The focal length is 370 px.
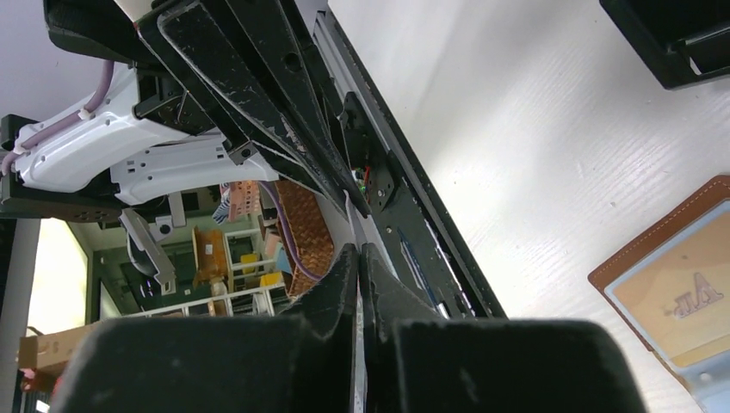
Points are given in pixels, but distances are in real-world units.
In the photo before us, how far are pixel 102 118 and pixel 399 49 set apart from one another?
0.33 m

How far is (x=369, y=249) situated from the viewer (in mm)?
135

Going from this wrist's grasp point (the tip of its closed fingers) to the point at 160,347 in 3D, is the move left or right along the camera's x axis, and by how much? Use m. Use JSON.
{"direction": "left", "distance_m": 0.016}

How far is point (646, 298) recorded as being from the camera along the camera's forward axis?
0.756ft

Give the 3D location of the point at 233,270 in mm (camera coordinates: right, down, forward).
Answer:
(-1637, 793, 4699)

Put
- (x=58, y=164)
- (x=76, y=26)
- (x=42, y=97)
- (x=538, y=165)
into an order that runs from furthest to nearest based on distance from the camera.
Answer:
(x=42, y=97) > (x=58, y=164) > (x=538, y=165) > (x=76, y=26)

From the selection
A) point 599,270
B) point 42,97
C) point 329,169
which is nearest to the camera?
point 329,169

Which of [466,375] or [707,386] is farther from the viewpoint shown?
[707,386]

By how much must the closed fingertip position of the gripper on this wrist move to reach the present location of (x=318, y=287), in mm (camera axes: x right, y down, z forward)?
(-10, 4, -53)

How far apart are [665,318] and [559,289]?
0.256 ft

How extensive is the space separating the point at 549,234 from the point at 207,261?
4956mm

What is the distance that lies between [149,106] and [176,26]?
0.17 m

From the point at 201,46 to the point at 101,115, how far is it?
226mm

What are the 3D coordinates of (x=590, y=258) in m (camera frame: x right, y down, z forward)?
(0.166, 0.037, 0.269)

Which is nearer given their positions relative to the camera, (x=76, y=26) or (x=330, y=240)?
(x=76, y=26)

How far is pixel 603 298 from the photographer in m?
0.27

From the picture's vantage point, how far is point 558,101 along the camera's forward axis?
0.28 metres

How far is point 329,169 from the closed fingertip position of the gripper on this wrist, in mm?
49

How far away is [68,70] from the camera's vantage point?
592 mm

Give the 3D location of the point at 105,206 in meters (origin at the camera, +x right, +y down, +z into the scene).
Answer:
(-0.303, -0.002, 0.434)

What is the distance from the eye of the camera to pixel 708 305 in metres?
0.20

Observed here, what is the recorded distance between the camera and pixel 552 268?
301 mm

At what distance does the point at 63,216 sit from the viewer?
41.2 cm

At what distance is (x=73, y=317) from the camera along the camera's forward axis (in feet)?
12.75

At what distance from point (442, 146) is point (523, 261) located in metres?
0.15

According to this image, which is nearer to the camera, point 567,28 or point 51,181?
point 567,28

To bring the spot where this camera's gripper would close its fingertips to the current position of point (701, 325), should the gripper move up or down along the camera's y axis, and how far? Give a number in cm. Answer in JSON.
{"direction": "down", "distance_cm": 4.9}
